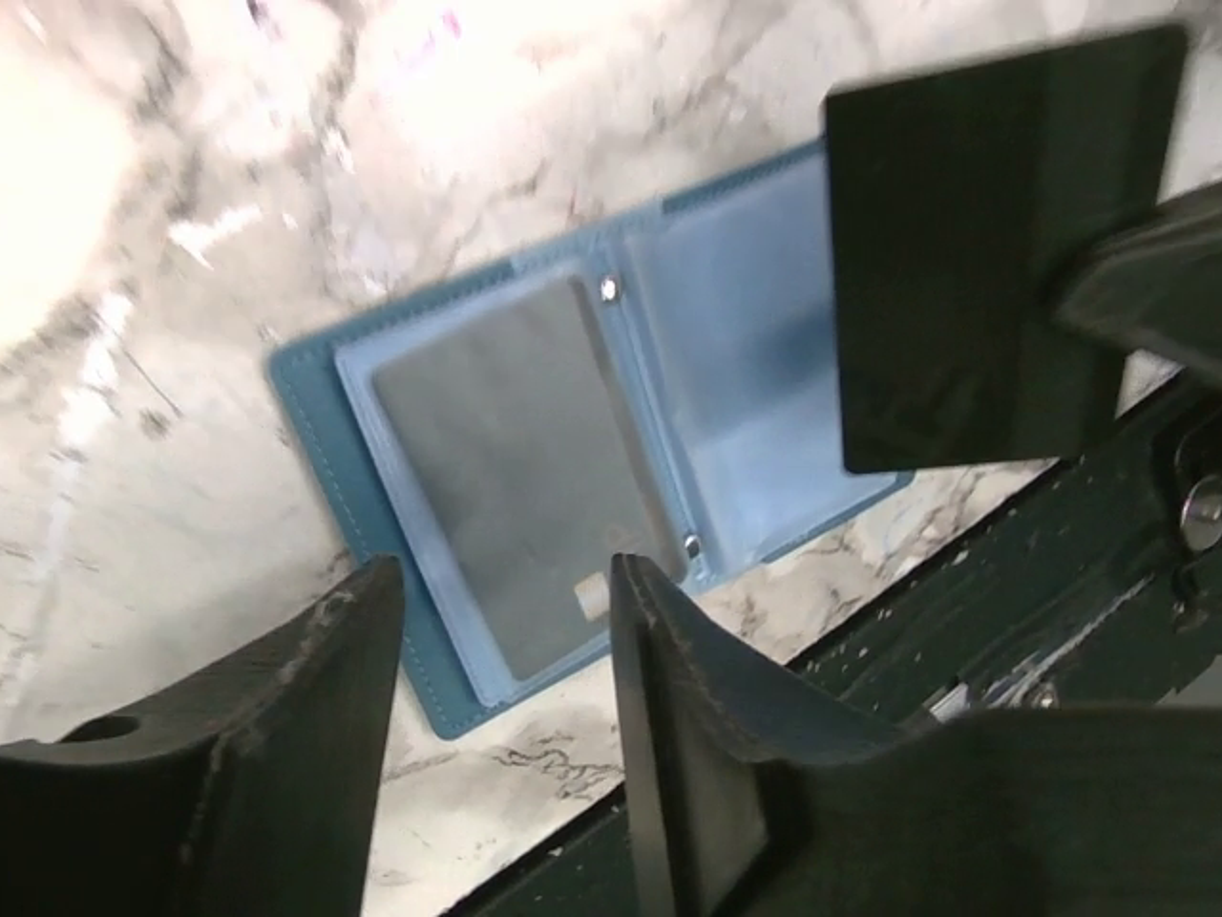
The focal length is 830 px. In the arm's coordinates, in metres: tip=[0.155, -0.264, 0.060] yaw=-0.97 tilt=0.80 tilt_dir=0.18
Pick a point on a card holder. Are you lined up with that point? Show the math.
Card holder: pixel (568, 411)
Spot straight below the gripper: (438, 520)
Error right in the image ≈ 0.033 m
Error up in the image ≈ 0.023 m
Image right, in the arm's axes = (cos(yaw), sin(yaw)) = (cos(-0.97), sin(-0.97)) = (0.565, -0.825)
Image up, in the arm's axes = (-sin(yaw), cos(yaw)) = (0.825, 0.565)
Move = error right × image right + error up × image up = 0.033 × (0.565, -0.825) + 0.023 × (0.825, 0.565) = (0.038, -0.014) m
Goal = tip + move = (0.155, -0.264) + (0.038, -0.014) = (0.193, -0.278) m
Distance to move = √(0.038² + (-0.014)²) = 0.040 m
Lined up (within 0.02 m)? 0.040 ≥ 0.02, so no
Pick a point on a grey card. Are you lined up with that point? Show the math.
Grey card: pixel (505, 409)
Spot straight below the gripper: (438, 520)
Error right in the image ≈ 0.016 m
Error up in the image ≈ 0.025 m
Image right, in the arm's axes = (cos(yaw), sin(yaw)) = (cos(-0.97), sin(-0.97)) = (0.565, -0.825)
Image up, in the arm's axes = (-sin(yaw), cos(yaw)) = (0.825, 0.565)
Move = error right × image right + error up × image up = 0.016 × (0.565, -0.825) + 0.025 × (0.825, 0.565) = (0.030, 0.001) m
Goal = tip + move = (0.155, -0.264) + (0.030, 0.001) = (0.185, -0.263) m
Distance to move = √(0.030² + 0.001²) = 0.030 m
Lined up (within 0.02 m)? 0.030 ≥ 0.02, so no
